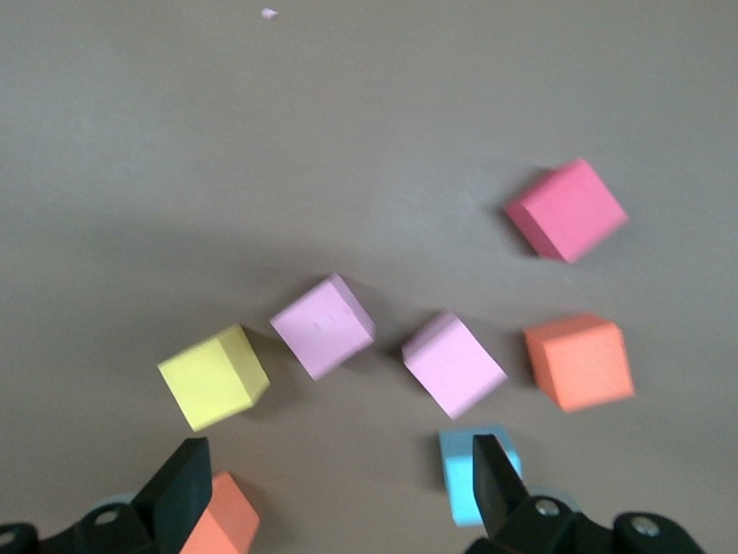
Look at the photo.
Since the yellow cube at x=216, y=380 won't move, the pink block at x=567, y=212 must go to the left in the image to meet it.
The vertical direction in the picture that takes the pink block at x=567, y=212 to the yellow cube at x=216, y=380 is down.
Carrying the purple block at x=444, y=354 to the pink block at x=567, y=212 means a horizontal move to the right in the frame.
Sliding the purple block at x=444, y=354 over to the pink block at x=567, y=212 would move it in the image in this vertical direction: up.
